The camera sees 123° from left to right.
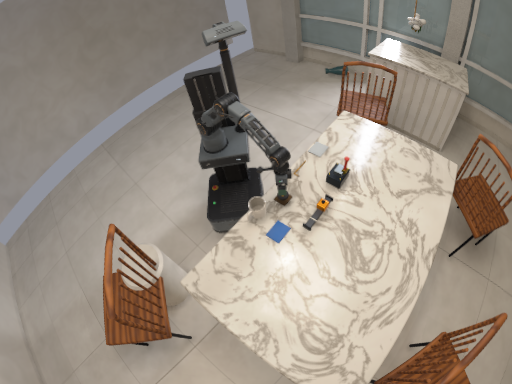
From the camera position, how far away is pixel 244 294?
3.171ft

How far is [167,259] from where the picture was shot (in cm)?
148.0

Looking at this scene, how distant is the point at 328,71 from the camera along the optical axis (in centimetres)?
342.1

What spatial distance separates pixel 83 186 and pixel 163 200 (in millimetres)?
1476

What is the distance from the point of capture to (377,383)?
0.805m

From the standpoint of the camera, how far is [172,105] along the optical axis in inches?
137.49

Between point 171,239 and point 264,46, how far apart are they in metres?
4.175

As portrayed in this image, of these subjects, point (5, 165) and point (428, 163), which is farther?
point (5, 165)

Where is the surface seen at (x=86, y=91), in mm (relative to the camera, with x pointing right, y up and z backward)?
(-2971, 1761, -3176)

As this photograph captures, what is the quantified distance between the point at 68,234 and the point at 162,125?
1.978 meters

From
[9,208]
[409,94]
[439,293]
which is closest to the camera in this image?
[439,293]

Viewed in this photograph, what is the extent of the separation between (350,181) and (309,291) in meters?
0.645

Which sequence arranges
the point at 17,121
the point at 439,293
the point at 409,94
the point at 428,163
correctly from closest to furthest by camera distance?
the point at 428,163
the point at 439,293
the point at 409,94
the point at 17,121

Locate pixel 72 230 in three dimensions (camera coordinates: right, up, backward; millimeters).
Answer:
(-2208, -463, -2248)

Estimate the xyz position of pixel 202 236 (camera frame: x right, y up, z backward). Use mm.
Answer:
(-465, -387, -2013)

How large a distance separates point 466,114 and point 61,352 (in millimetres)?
5785

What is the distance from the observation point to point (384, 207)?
44.01 inches

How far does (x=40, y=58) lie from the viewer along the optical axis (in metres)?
2.205

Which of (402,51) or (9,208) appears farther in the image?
(9,208)

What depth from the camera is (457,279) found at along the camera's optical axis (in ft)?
4.568

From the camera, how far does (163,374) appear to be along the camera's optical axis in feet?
4.324

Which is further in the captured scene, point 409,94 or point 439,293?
point 409,94

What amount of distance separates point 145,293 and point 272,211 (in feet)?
3.045
